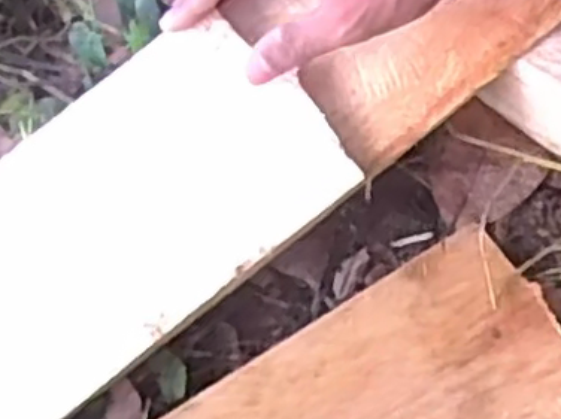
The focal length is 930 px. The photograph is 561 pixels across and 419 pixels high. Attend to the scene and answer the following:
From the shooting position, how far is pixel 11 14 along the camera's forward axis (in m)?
0.542

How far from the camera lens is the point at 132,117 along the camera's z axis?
1.522 ft

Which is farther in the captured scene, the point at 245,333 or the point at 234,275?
the point at 245,333

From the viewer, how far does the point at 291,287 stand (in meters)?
0.487

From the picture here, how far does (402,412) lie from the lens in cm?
46.7

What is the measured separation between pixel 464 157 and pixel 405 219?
0.048m

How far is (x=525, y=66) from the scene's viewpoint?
46.1 centimetres

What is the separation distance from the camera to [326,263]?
0.489 metres

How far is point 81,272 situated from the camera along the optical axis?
18.16 inches

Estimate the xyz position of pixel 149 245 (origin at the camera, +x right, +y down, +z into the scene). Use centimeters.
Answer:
(-6.3, 1.7, 45.8)

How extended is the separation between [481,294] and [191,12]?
0.663 ft

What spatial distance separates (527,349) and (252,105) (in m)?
0.182

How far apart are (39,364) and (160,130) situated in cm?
12.4

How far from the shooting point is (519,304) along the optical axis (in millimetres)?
478

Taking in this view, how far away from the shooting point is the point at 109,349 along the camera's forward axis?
450 millimetres

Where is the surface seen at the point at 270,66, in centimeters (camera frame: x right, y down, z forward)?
(-0.5, -6.6, 43.0)

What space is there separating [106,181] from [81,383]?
0.315 feet

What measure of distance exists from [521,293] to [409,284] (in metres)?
0.056

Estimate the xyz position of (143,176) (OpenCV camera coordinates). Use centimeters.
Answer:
(-6.7, -1.7, 46.5)

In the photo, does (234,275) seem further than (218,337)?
No
